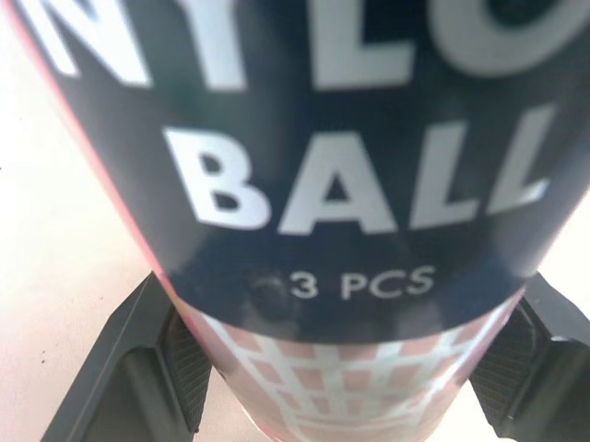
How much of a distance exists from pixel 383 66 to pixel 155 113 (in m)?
0.03

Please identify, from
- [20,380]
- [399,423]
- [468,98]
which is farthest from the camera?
[20,380]

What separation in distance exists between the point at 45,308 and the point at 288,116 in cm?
11.4

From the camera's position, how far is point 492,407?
2.66 inches

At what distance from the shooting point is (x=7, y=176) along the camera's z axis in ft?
0.43

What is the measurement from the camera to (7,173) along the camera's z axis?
0.13 m

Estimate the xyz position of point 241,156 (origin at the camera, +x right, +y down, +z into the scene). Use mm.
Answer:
(-6, -7, 41)

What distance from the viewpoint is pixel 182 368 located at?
6.4 centimetres

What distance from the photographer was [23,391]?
0.10m

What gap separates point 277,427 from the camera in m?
0.07

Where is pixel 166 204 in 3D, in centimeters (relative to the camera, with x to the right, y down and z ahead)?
(-1.8, -0.2, 4.9)

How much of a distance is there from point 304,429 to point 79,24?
6.8cm

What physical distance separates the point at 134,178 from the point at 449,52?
0.133 feet

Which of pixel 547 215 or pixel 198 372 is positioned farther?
pixel 198 372

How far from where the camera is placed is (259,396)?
0.06 m

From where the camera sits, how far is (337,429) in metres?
0.06

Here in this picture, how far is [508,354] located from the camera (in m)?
0.06

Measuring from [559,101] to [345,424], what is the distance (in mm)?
57

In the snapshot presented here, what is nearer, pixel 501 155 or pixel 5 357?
pixel 501 155

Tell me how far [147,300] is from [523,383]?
66 mm

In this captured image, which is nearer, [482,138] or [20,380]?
[482,138]

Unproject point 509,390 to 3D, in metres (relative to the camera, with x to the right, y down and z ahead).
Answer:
(0.037, 0.030, 0.063)

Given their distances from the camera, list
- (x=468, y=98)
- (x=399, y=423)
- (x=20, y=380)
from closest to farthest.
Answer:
(x=468, y=98) < (x=399, y=423) < (x=20, y=380)
